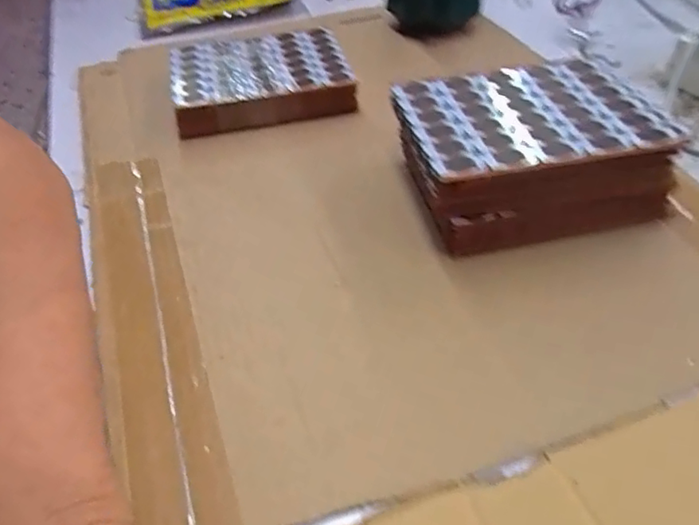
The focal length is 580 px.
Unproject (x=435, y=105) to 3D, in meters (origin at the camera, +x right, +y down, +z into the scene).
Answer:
(0.056, -0.102, 0.381)

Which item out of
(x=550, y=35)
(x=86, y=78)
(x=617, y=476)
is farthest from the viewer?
(x=550, y=35)

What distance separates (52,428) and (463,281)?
24.6 cm

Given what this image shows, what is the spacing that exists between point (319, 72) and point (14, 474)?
1.269 ft

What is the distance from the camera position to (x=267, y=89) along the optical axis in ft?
1.55

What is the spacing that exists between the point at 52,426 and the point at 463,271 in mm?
246

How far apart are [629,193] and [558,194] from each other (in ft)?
0.15

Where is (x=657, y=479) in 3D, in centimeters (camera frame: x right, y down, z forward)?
(13.5, 9.5, 25.6)

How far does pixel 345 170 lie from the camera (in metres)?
0.45

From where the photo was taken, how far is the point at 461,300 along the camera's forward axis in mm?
374

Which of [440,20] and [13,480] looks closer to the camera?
[13,480]

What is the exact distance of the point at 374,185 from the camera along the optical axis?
43.1cm

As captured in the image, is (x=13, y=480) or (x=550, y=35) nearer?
(x=13, y=480)

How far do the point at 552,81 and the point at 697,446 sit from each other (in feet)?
0.81

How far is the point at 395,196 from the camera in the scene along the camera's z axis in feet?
1.37

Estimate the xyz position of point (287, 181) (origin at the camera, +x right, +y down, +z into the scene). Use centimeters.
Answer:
(-4.8, -6.2, 44.7)

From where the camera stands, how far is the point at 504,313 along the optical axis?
1.193 feet

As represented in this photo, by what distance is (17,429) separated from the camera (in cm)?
21.2

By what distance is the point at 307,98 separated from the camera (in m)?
0.48

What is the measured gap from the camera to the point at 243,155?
47.2cm

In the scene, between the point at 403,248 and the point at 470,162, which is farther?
the point at 403,248

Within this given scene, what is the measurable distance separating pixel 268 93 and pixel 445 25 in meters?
0.28

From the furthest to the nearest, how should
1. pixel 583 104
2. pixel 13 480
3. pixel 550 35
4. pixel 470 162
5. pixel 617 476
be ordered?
pixel 550 35 > pixel 583 104 > pixel 470 162 > pixel 617 476 > pixel 13 480
